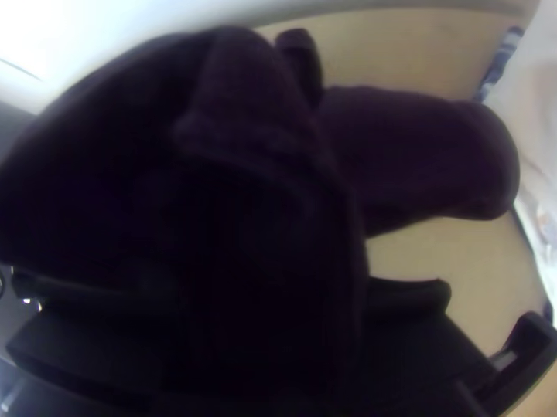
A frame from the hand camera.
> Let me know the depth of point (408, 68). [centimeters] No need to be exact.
25
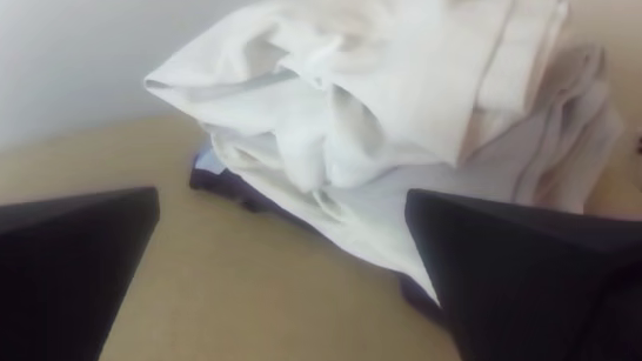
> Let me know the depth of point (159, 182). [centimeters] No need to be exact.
39
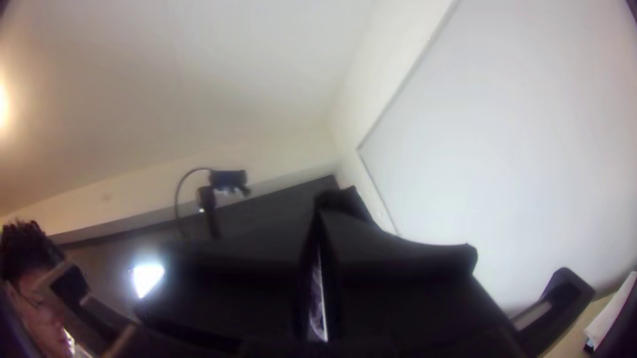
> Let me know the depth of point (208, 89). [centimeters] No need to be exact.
112
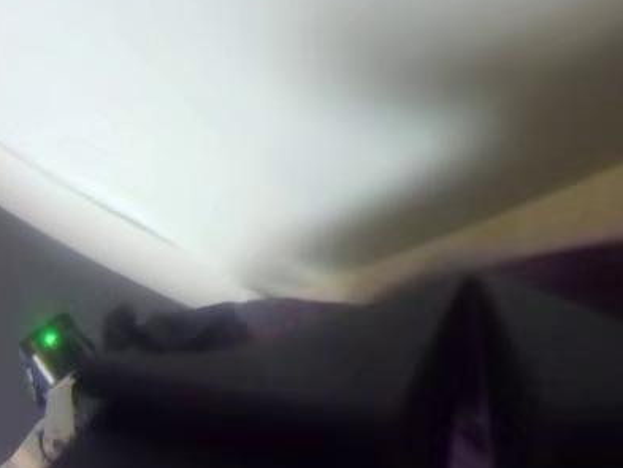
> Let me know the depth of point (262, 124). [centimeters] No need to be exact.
67
